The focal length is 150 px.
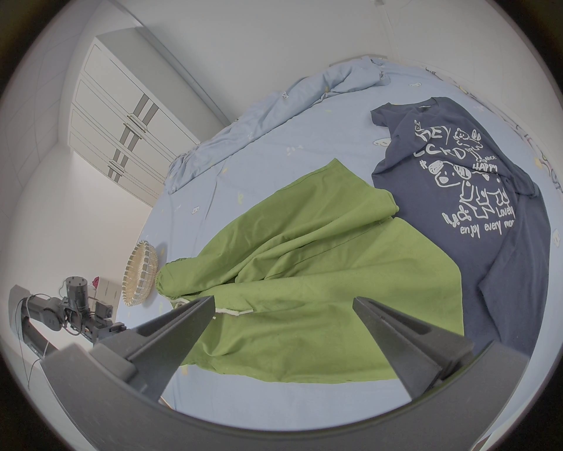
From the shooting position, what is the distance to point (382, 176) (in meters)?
0.223

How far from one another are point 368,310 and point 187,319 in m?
0.095

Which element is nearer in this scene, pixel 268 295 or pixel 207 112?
pixel 268 295

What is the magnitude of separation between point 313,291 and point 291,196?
18.5 centimetres

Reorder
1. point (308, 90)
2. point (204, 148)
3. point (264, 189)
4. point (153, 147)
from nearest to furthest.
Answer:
1. point (264, 189)
2. point (308, 90)
3. point (204, 148)
4. point (153, 147)

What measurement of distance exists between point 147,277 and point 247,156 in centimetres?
55.3

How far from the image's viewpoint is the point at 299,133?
0.427 m

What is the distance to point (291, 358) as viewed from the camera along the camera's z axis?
157 millimetres

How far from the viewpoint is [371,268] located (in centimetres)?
13.9

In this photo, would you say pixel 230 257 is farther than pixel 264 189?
No

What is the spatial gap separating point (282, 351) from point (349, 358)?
86 mm

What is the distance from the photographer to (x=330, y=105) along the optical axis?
1.454 ft

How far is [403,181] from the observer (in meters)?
0.198

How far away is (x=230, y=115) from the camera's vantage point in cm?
134.1

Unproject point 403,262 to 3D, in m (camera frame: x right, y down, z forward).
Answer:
(0.129, 0.039, 0.131)

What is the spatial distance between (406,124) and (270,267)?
36.6 centimetres

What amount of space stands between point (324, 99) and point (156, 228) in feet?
3.461

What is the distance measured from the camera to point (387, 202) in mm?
162

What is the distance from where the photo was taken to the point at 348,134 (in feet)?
1.053

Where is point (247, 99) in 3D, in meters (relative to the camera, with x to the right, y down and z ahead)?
(-0.327, -1.231, 1.209)

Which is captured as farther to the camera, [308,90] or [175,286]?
[308,90]

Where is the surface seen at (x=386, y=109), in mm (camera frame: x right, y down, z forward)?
(268, -292, 276)

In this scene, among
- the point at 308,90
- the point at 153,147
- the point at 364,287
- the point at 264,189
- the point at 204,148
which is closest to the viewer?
the point at 364,287
